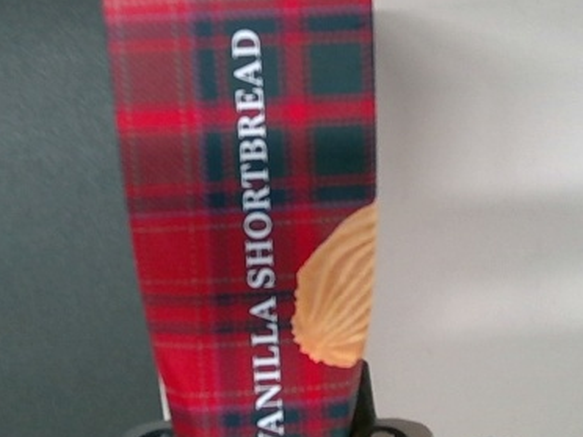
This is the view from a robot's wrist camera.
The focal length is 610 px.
1. Let me know the depth of the spot at 304,299.
Around 0.100 metres.
2. Give me the range from the camera to the red cookie box @ 251,201.
0.096 metres.
